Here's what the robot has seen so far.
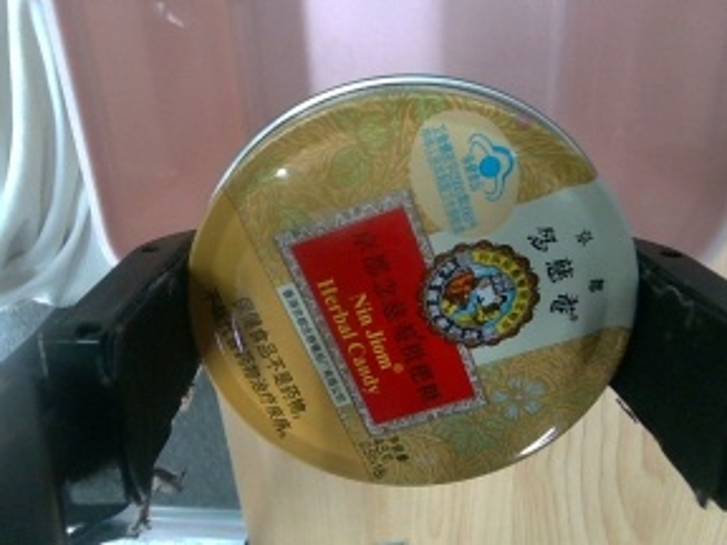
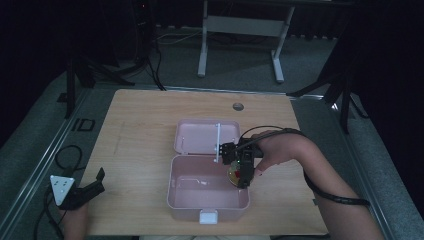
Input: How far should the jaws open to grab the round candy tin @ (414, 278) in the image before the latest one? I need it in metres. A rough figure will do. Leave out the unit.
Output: 0.07
